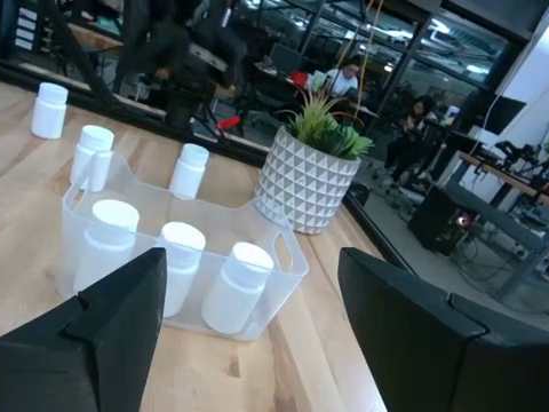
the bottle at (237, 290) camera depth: 28.9 cm
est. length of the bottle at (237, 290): 7.7 cm
